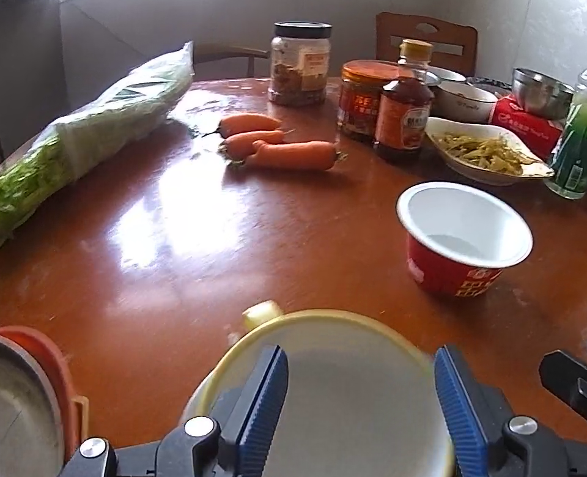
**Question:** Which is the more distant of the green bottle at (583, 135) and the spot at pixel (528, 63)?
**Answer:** the spot at pixel (528, 63)

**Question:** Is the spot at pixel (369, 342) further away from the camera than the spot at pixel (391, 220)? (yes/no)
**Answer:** no

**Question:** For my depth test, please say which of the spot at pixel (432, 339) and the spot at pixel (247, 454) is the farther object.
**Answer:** the spot at pixel (432, 339)

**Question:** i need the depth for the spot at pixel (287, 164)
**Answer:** approximately 0.409 metres

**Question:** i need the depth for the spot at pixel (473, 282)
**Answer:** approximately 0.250 metres

